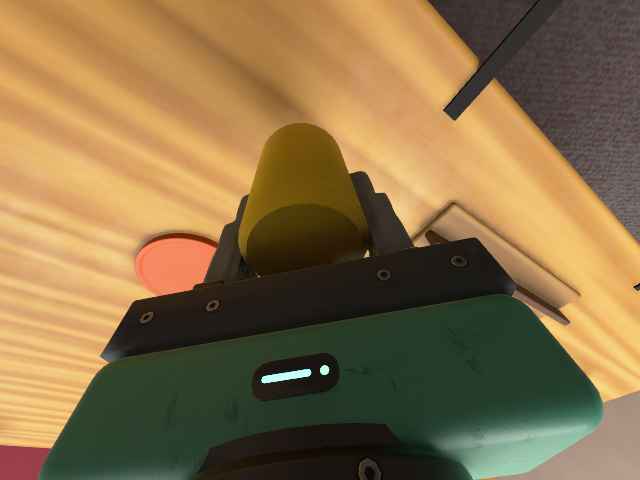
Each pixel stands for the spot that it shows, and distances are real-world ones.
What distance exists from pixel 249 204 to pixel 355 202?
43 mm

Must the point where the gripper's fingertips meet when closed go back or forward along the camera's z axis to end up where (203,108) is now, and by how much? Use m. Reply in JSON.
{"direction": "forward", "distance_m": 0.036}

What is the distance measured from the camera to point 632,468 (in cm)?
151.9

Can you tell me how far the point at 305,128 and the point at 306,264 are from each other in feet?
0.281

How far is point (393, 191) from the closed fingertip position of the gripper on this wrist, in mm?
125

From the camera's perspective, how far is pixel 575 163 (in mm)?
1079

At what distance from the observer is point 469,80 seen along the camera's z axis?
0.198 meters

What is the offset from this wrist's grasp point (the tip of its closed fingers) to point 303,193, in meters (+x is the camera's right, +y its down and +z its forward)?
(0.003, 0.010, -0.069)

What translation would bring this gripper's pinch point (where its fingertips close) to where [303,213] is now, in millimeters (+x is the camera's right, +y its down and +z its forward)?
(3, 17, -67)

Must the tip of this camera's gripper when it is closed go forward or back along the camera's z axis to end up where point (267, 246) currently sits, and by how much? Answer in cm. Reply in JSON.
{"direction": "back", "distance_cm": 5.8}

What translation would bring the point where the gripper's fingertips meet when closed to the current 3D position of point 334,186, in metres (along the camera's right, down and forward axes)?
(0.014, 0.006, -0.062)

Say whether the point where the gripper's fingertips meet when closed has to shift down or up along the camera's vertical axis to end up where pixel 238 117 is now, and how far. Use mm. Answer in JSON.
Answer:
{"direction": "up", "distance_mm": 70}

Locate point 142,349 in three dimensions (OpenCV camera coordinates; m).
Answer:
(-0.047, 0.029, 0.069)

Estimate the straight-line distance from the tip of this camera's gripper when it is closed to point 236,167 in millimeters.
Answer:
101

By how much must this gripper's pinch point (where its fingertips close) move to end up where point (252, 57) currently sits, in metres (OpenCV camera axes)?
(-0.038, -0.101, 0.019)

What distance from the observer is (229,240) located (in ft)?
0.403

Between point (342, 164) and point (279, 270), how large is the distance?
2.50 inches

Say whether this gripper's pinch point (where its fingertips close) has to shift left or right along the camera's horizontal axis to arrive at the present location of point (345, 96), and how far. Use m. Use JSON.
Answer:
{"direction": "right", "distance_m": 0.028}

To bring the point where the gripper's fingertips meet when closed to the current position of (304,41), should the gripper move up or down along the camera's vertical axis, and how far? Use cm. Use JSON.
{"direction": "up", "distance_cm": 10.9}

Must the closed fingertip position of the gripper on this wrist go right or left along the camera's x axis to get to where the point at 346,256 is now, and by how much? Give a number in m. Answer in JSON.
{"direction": "right", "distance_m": 0.020}
